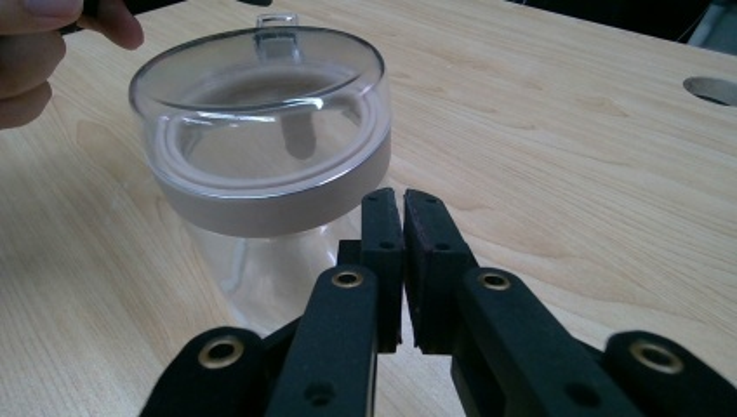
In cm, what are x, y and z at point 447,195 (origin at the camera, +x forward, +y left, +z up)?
(22.8, -4.8, 0.8)

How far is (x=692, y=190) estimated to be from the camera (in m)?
0.229

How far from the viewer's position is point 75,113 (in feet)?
0.982

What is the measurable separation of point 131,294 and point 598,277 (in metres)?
0.231

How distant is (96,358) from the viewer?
16.2 cm

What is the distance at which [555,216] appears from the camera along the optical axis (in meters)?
0.215

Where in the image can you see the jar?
(261, 138)

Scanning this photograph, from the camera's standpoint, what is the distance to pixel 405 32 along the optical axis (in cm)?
39.9

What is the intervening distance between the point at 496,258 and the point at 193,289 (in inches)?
6.03

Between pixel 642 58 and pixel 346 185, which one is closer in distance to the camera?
pixel 346 185

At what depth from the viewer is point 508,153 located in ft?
0.838

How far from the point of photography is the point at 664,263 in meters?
0.192

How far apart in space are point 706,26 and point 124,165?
5.321ft

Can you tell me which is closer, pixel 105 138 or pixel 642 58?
pixel 105 138

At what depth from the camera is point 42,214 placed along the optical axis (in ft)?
0.729

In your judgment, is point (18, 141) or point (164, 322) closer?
point (164, 322)

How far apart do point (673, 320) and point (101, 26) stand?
0.911 ft

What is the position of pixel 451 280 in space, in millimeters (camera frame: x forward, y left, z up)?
(77, -17, -15)
